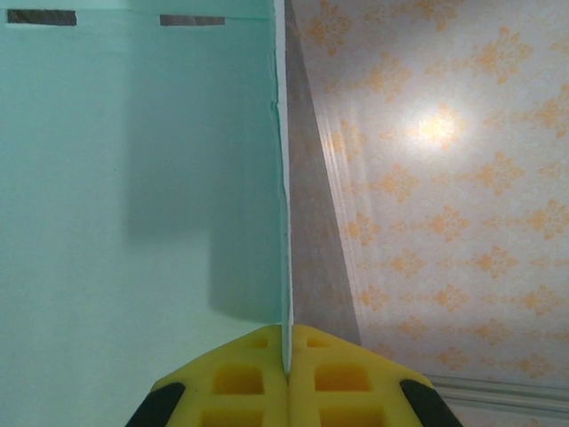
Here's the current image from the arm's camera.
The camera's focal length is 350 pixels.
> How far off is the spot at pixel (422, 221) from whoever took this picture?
19.9 in
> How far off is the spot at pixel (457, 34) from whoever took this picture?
15.0 in
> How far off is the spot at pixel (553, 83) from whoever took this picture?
14.9 in
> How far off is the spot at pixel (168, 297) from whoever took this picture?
5.2 in
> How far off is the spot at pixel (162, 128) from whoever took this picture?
5.2 in
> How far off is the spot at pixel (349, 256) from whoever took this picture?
22.6 in
